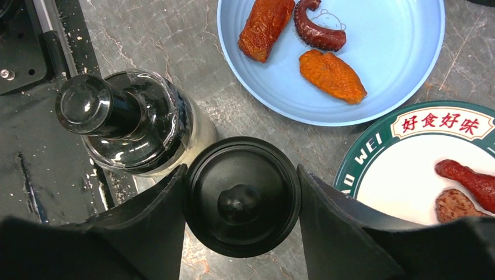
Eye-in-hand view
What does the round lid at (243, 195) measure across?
~5.7 centimetres
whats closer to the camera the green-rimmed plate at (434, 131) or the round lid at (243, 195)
the round lid
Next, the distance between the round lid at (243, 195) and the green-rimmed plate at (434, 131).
~20.5 centimetres
